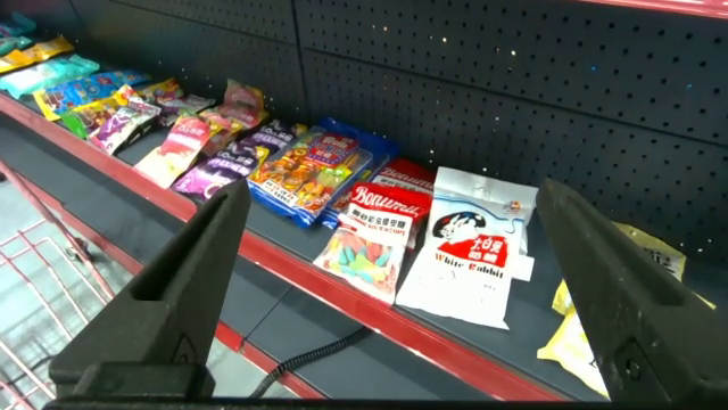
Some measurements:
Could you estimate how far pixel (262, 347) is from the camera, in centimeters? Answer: Estimated at 88.0 cm.
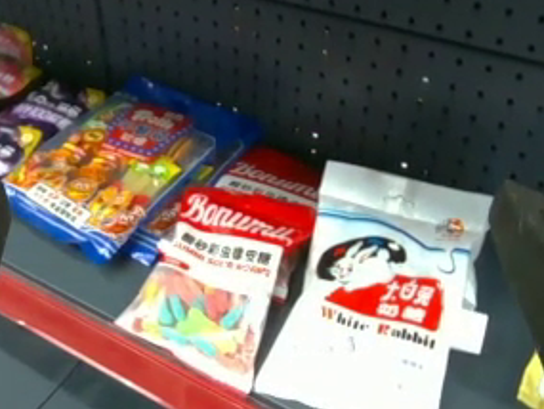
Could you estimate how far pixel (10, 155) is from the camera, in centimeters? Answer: Estimated at 66.0 cm.
